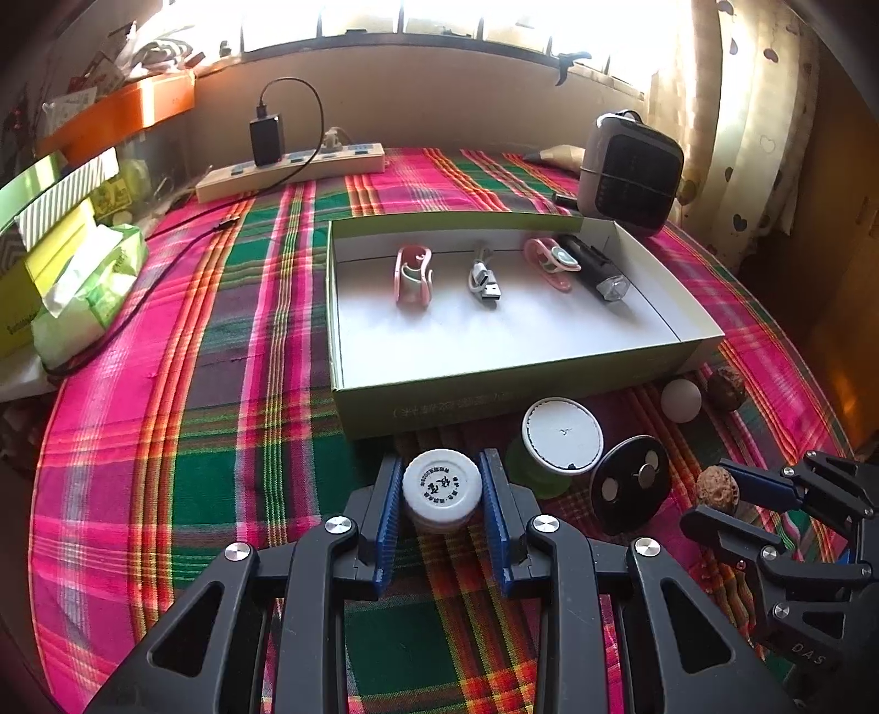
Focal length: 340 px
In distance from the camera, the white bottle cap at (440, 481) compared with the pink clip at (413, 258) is closer.
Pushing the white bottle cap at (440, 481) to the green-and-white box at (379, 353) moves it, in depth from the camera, farther
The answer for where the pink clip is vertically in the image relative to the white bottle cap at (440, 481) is up.
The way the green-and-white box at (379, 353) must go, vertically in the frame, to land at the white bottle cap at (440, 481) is down.
